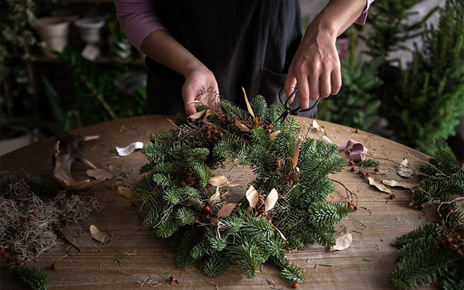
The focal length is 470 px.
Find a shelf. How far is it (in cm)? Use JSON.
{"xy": [96, 61], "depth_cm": 186.7}
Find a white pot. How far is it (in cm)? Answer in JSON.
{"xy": [53, 33], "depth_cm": 180.1}
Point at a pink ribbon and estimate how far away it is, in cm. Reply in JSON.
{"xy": [352, 149], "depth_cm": 105.9}
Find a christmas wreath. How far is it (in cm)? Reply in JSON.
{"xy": [262, 201], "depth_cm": 86.3}
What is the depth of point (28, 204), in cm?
93.1
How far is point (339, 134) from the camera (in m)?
1.12
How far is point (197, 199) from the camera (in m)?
0.87
